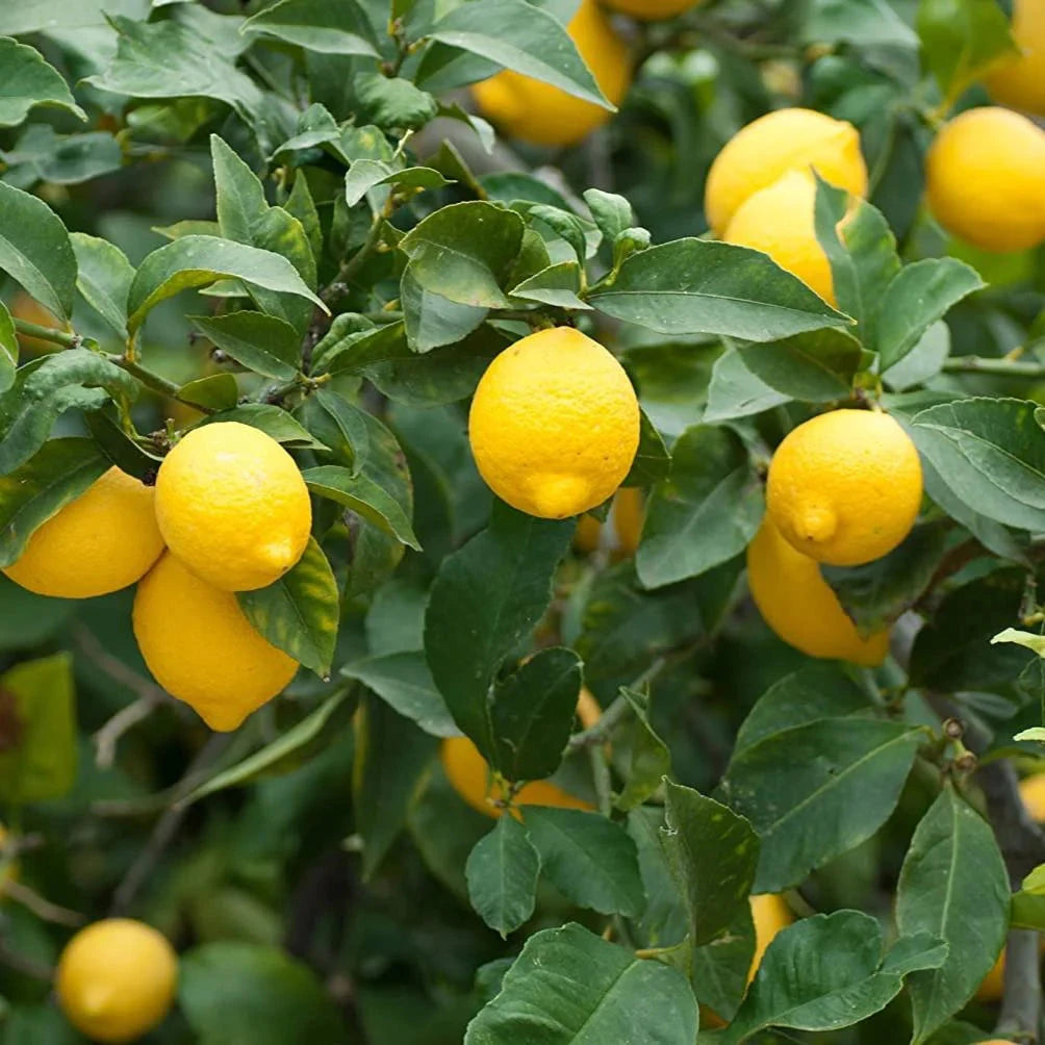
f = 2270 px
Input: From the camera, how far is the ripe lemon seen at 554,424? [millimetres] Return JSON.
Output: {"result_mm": 845}
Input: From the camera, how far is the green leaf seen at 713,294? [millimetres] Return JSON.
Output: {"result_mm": 874}
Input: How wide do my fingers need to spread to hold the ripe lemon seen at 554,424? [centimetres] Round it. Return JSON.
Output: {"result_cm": 6}
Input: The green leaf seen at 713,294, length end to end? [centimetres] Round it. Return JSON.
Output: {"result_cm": 10}
